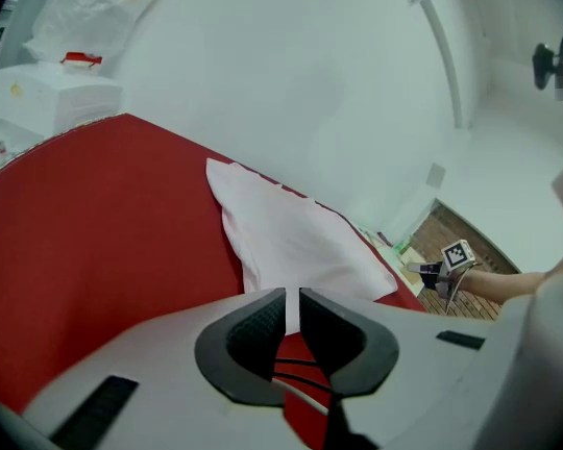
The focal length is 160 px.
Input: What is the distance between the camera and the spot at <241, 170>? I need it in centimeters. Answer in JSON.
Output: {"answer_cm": 45.7}
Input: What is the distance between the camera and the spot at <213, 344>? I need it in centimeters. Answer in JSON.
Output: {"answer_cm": 5.1}
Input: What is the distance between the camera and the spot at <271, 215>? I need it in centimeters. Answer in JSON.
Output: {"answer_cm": 34.4}
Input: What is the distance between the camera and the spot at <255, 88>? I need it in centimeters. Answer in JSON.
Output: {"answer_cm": 41.1}
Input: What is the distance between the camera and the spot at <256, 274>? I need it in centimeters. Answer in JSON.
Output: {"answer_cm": 18.3}
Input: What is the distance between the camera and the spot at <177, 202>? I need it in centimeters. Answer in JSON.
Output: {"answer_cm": 21.7}
